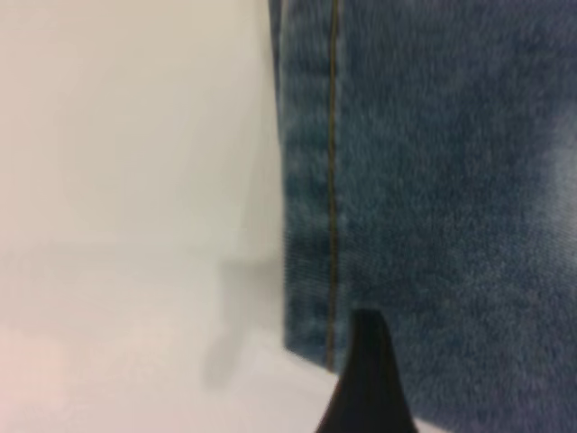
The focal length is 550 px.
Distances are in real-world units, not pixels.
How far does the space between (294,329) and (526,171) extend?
0.253 ft

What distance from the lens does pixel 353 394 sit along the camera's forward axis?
90mm

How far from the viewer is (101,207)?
168mm

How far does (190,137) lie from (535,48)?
0.098 meters

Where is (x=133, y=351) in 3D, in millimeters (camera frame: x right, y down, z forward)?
(-48, 39, 169)

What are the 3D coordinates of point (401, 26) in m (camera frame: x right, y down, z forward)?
(0.029, -0.053, 0.150)

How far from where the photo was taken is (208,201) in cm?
16.4

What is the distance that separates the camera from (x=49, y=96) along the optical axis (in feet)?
0.551

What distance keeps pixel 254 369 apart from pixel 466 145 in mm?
88

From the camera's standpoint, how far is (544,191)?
15.0cm

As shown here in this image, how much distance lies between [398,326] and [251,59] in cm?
8.6

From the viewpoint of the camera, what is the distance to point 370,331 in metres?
0.113

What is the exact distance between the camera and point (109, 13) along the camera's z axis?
165mm

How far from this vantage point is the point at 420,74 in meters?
0.151

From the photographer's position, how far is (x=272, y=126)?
0.160m

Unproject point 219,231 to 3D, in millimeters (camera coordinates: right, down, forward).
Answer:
(-22, 3, 164)

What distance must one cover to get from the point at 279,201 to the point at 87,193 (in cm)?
5.9
